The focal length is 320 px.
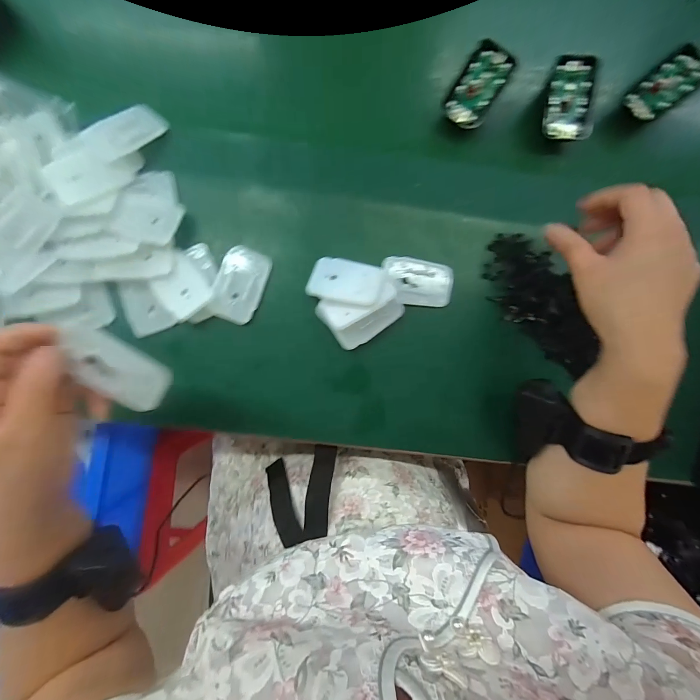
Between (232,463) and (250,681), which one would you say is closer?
(250,681)

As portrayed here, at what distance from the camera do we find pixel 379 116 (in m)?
0.678

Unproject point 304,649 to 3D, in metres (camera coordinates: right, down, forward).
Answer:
(-0.023, 0.155, 0.167)

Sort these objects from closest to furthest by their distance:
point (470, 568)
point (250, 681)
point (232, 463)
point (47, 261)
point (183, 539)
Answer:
point (250, 681) → point (470, 568) → point (47, 261) → point (232, 463) → point (183, 539)

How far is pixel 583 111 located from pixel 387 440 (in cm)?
37.5

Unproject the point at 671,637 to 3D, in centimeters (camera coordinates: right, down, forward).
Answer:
(18.3, 16.3, 18.4)

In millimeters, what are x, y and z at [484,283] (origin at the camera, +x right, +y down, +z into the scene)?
(139, -69, 333)

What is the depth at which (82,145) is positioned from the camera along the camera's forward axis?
0.296 meters

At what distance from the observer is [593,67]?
302 millimetres

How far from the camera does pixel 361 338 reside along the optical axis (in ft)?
1.040

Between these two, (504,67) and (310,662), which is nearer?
(310,662)

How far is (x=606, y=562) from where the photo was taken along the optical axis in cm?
25.0

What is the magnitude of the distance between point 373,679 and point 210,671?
82mm

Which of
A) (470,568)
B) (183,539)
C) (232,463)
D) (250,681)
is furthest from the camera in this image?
(183,539)

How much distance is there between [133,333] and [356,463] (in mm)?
267

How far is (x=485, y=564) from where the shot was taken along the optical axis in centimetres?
21.1

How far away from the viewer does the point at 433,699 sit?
5.65 inches

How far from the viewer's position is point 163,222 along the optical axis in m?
0.306

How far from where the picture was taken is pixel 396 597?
216 mm

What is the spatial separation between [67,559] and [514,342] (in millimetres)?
413

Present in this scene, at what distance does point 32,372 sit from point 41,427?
1.34 inches

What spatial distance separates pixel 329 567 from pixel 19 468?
20.4 cm

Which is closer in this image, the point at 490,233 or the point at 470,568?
the point at 470,568
